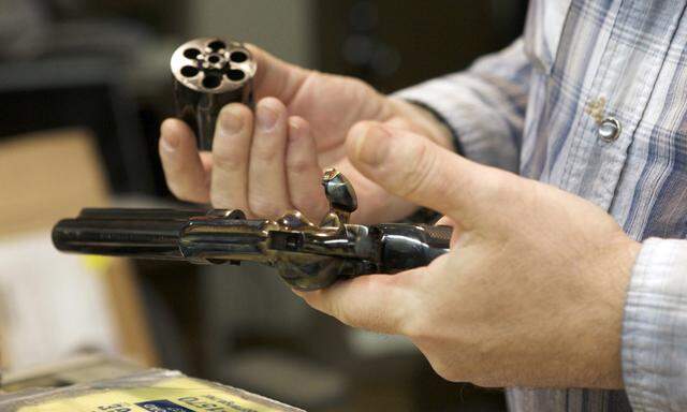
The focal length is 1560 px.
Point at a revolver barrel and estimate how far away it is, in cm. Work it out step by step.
Location: (125, 233)
Opposite edges: (53, 234), (204, 212)
Size in pixels = √((204 − 53)² + (234 − 212)²) = 153 px
True size ≈ 7.6 cm
Distance from the camera = focal length × true size / size in pixels = 1560 × 7.6 / 153 = 77.5 cm
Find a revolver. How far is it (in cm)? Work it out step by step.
Location: (259, 239)
Opposite edges: (53, 230), (449, 243)
Size in pixels = √((449 − 53)² + (243 − 230)²) = 396 px
True size ≈ 18.1 cm
Distance from the camera = focal length × true size / size in pixels = 1560 × 18.1 / 396 = 71.3 cm
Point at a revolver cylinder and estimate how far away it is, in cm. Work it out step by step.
Location: (210, 82)
Opposite edges: (198, 145), (224, 40)
Size in pixels = √((224 − 198)² + (145 − 40)²) = 108 px
True size ≈ 5.9 cm
Distance from the camera = focal length × true size / size in pixels = 1560 × 5.9 / 108 = 85.2 cm
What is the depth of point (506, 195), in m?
0.67
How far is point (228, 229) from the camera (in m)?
0.71
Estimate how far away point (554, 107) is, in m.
0.84
